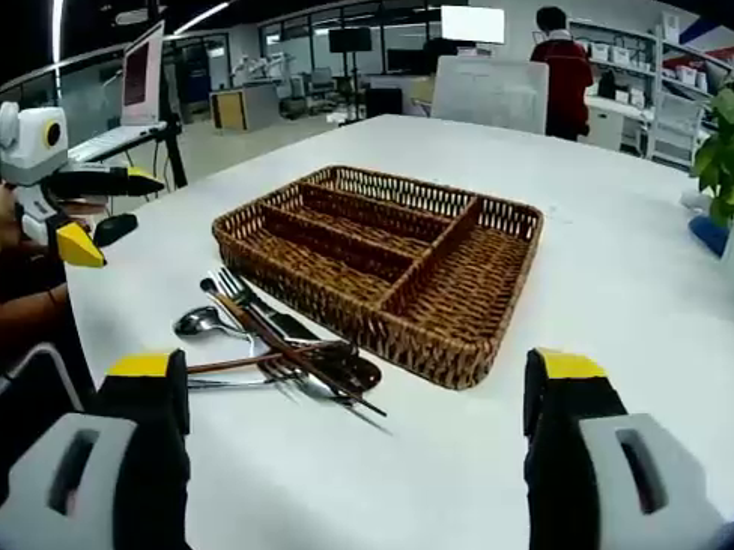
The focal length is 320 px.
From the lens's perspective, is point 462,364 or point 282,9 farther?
point 282,9

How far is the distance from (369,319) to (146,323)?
250 mm

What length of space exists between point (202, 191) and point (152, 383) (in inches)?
24.64

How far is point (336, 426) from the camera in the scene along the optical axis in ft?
0.710

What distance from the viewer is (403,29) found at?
384.3 centimetres

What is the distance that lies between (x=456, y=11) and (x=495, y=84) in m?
1.849

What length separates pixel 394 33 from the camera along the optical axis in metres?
3.936

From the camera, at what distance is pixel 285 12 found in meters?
4.104

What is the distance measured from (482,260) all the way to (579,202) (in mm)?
300

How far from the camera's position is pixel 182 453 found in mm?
69

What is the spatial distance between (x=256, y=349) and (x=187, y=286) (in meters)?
0.152

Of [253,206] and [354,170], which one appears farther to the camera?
[354,170]

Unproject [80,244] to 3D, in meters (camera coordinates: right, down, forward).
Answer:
(-0.209, -0.011, 0.162)

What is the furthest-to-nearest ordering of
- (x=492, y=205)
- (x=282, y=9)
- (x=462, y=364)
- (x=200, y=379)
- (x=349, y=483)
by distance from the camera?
(x=282, y=9) → (x=492, y=205) → (x=200, y=379) → (x=462, y=364) → (x=349, y=483)

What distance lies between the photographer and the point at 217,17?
12.951 ft

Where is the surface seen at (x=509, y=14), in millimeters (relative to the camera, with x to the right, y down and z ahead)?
(1982, -3299, 2814)

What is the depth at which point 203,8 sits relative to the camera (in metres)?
3.433

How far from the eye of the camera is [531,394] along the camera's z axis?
9.2 centimetres

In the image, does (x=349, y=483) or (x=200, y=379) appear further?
(x=200, y=379)

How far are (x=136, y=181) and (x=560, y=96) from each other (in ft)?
7.216

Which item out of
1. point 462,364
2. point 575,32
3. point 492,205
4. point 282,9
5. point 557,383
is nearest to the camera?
point 557,383

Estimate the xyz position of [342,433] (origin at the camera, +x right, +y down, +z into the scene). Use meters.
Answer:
(-0.016, 0.117, 0.211)

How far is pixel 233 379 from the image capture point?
24.8cm
